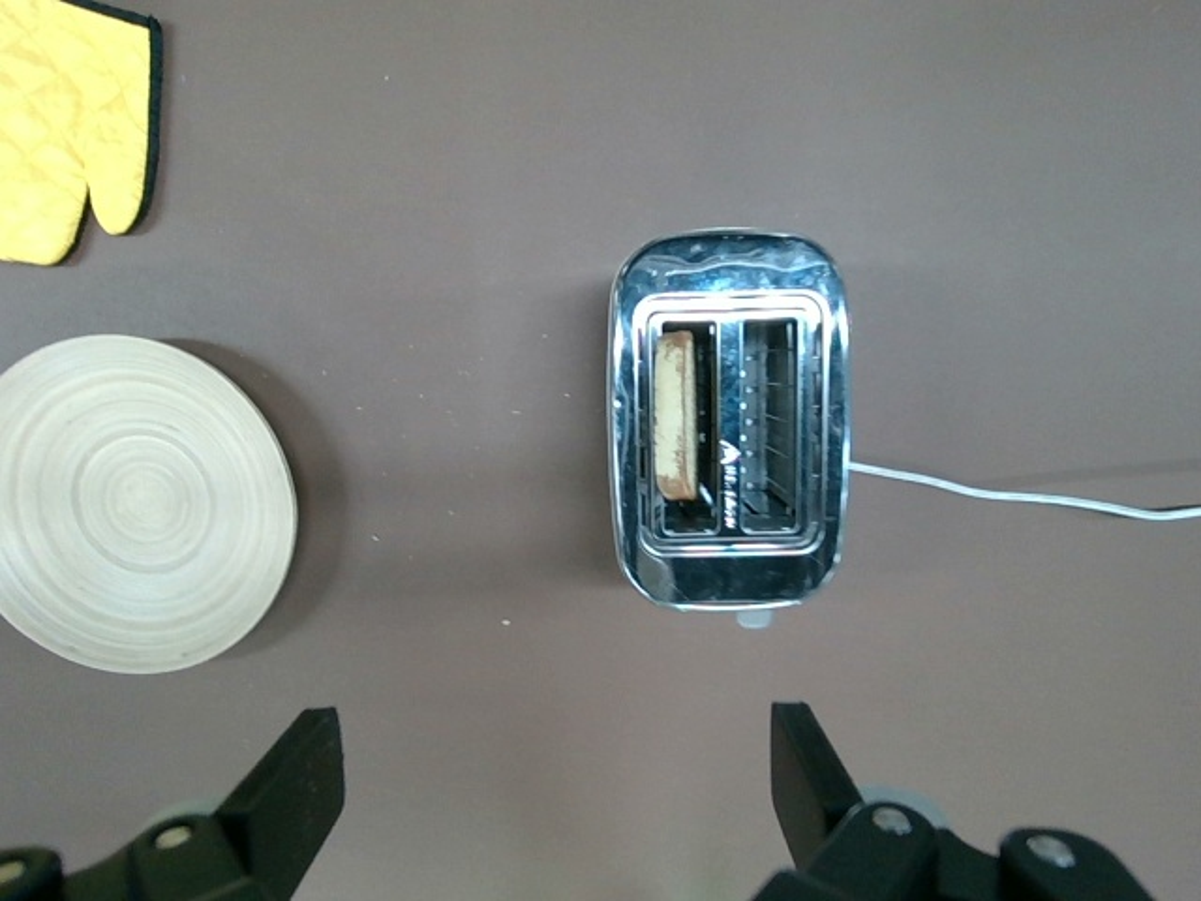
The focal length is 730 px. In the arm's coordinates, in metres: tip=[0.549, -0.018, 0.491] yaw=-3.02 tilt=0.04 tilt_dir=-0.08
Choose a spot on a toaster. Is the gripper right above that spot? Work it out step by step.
Toaster: pixel (727, 320)
Going straight down, the gripper lands at: (609, 460)
Error right in the image ≈ 0.081 m
Error up in the image ≈ 0.110 m
Image right, in the arm's axes = (cos(yaw), sin(yaw)) = (cos(-3.02), sin(-3.02)) = (-0.993, -0.121)
Image up, in the arm's axes = (-sin(yaw), cos(yaw)) = (0.121, -0.993)
Move = error right * image right + error up * image up = 0.081 * (-0.993, -0.121) + 0.110 * (0.121, -0.993) = (-0.067, -0.119) m
Goal = tip + move = (0.549, -0.018) + (-0.067, -0.119) = (0.482, -0.137) m
Distance to move = sqrt((-0.067)^2 + (-0.119)^2) = 0.137 m
Lined up (within 0.02 m)? 0.137 >= 0.02, so no
